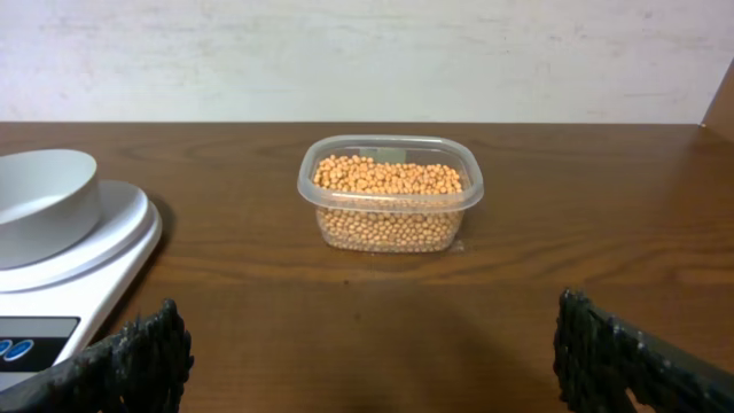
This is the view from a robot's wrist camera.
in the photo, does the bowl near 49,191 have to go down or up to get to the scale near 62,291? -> Down.
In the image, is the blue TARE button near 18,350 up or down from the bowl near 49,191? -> Down.
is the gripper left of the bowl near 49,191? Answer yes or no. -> No.
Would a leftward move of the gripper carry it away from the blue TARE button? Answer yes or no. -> No.
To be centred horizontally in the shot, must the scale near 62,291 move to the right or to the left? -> Right.
